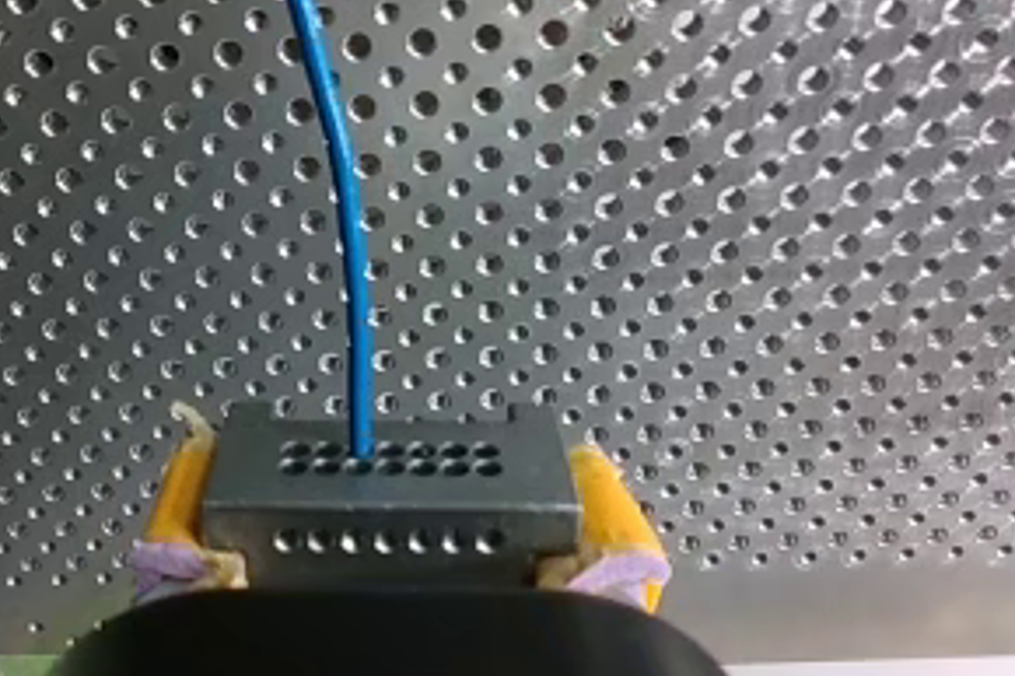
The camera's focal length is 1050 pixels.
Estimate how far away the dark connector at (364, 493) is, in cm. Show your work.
True size: about 4.1 cm
Opposite edges: (205, 491), (576, 496)
Size in pixels = sqrt((576 - 205)^2 + (496 - 491)^2) = 371 px
Distance = focal length * true size / size in pixels = 1050 * 4.1 / 371 = 11.6 cm
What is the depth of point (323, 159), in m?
0.35
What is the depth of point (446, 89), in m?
0.33
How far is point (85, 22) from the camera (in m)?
0.32
